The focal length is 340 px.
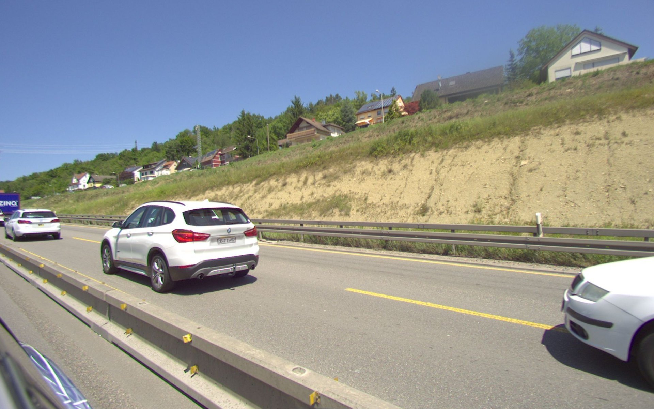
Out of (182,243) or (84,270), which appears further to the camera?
(84,270)

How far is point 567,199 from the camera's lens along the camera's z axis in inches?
474

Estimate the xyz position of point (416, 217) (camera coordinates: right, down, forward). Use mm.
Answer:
(4150, 594, 14920)

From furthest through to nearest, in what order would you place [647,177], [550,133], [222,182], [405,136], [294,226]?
[222,182] > [405,136] > [550,133] > [647,177] > [294,226]

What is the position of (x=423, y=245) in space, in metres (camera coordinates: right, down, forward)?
(3.03, 1.21, 10.08)

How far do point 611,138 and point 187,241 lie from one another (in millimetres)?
16751

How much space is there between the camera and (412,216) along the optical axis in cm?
1509

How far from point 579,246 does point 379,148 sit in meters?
15.6

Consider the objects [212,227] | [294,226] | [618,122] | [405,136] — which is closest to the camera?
[212,227]

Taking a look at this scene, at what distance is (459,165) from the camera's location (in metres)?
17.1

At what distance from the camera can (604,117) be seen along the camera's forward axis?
50.4ft

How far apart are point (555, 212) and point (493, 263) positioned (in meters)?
5.25

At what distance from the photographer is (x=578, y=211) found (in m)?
11.4

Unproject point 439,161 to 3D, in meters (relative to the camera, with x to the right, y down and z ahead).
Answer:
(6.32, -2.19, 18.28)

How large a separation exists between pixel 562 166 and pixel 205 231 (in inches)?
570

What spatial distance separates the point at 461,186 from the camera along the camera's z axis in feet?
51.0

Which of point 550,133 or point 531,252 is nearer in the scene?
point 531,252

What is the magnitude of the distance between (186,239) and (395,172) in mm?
15458

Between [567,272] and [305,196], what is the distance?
15652mm

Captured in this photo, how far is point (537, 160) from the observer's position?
1474 cm

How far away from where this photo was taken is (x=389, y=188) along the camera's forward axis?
1801 cm

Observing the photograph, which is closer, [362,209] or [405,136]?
[362,209]

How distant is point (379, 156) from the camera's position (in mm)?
21792
